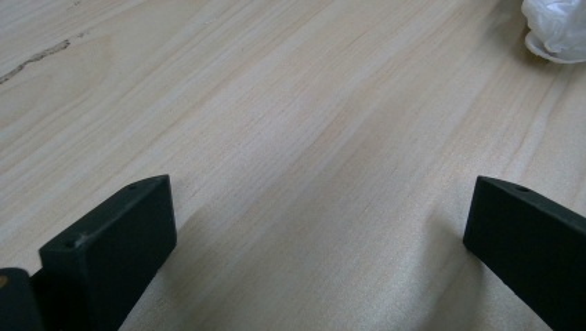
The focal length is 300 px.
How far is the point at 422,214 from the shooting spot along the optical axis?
10.4 centimetres

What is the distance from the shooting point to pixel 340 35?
142mm

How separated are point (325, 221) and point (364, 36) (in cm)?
9.2

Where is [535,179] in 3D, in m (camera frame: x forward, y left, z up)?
(0.108, -0.088, -0.005)

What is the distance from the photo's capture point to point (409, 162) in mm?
112

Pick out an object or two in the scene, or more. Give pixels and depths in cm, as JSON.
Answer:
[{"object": "wad", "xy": [557, 26], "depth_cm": 11.6}]

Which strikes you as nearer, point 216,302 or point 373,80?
point 216,302

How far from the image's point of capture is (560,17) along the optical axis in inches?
4.53

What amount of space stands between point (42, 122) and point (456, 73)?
0.176 metres

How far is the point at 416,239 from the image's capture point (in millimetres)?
100

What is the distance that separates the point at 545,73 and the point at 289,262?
0.451ft

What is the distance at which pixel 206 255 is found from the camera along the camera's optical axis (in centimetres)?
9.8

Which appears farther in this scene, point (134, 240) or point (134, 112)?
point (134, 112)

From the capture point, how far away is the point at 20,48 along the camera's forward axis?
139 mm

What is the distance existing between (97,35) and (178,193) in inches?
3.80

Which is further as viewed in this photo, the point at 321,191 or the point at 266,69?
the point at 266,69

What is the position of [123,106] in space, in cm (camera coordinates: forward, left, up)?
(12.4, 7.1, 2.5)

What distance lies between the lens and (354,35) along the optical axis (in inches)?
5.59
